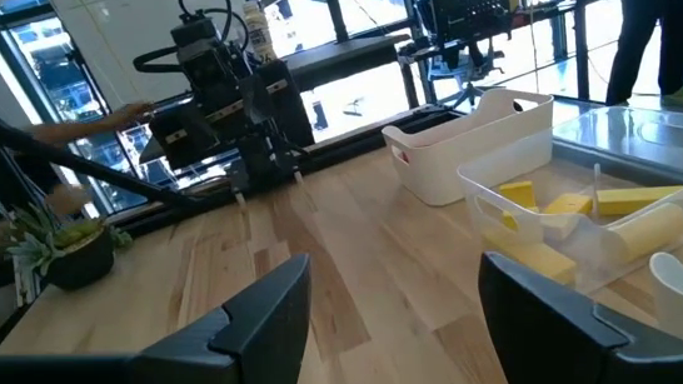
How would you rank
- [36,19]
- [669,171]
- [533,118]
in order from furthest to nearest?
[36,19] → [533,118] → [669,171]

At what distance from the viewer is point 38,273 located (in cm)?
58.3

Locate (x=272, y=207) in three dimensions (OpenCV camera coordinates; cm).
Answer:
(-11.1, 2.4, 65.6)

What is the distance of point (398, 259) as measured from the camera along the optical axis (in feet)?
1.380

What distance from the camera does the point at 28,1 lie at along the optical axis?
2.998 metres

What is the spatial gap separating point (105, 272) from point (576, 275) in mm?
606

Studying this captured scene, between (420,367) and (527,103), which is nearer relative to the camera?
(420,367)

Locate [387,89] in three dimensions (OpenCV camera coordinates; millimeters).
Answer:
(368, -819, 3240)

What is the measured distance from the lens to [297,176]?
730 mm

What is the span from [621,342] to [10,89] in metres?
3.848

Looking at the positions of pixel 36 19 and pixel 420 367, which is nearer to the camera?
pixel 420 367

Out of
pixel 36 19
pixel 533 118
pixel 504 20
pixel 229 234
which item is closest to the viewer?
pixel 533 118

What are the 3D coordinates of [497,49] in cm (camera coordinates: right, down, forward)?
(130.2, -119.1, 333.6)

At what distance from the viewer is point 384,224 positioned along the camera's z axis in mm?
496

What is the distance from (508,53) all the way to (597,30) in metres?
0.673

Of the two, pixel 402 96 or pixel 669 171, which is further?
pixel 402 96

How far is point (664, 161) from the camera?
369 mm

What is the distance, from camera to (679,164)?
14.03 inches

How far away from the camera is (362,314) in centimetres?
35.8

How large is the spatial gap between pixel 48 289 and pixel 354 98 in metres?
2.835

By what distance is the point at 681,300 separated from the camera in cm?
18.6

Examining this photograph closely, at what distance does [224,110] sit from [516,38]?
11.187 ft

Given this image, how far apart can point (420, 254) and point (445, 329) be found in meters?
0.112
